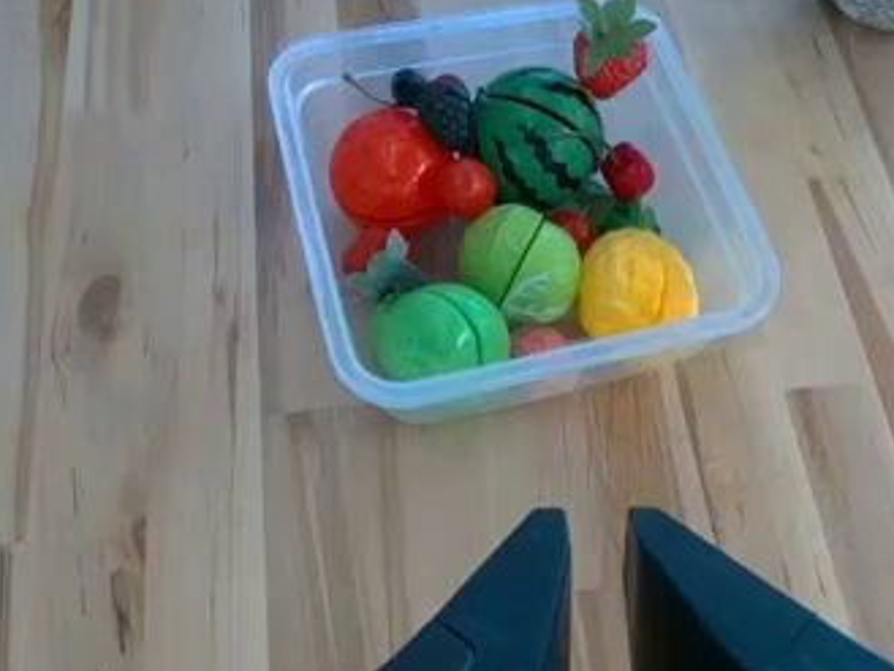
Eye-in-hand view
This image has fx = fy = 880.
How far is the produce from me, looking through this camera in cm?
About 37.8 cm.
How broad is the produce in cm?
My estimate is 5.4 cm.
